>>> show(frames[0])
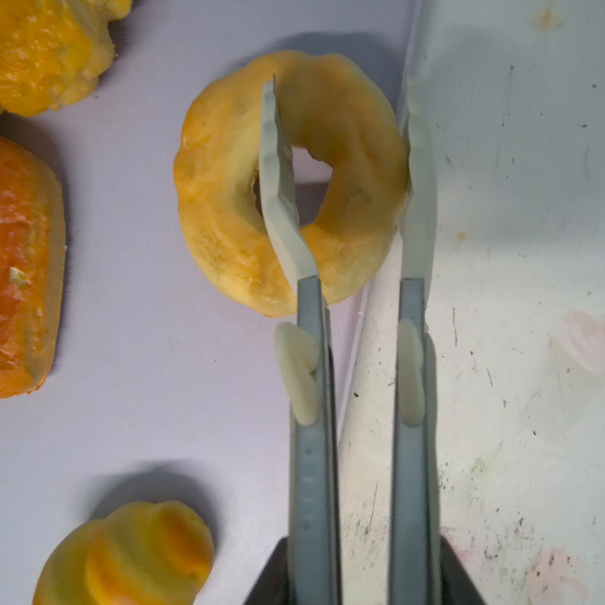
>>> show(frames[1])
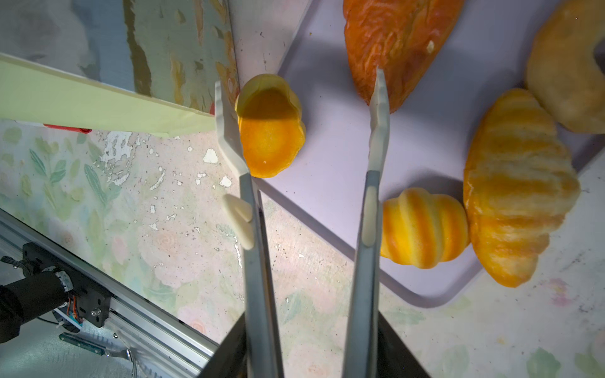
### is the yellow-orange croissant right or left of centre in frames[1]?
Right.

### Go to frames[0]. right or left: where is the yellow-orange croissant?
Left.

